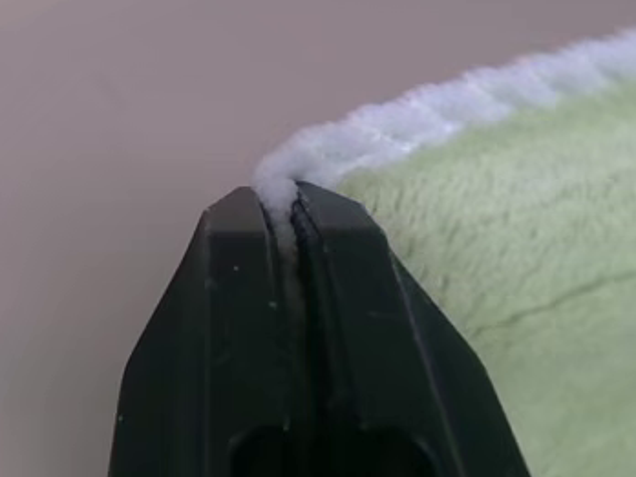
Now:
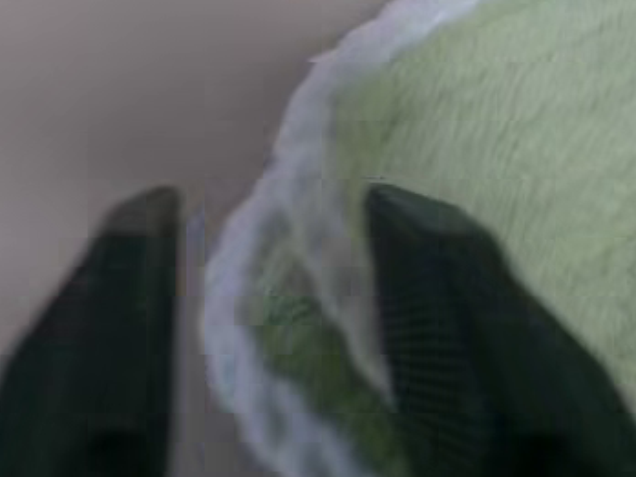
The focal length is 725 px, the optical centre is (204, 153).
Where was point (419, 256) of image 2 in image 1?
on the gripper
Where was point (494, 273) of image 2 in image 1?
on the gripper
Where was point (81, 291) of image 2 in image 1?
on the gripper
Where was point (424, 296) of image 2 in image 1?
on the gripper
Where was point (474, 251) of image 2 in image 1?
on the gripper
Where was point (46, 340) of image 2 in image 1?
on the gripper
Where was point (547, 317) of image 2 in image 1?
on the gripper
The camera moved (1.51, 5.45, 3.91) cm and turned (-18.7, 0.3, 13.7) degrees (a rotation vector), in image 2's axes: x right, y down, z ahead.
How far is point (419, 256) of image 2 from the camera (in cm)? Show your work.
Same point in image 1: it moves with the camera, so can't triangulate
Estimated depth ≈ 7.8 cm
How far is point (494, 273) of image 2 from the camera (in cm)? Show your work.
Same point in image 1: it moves with the camera, so can't triangulate
Estimated depth ≈ 7.3 cm
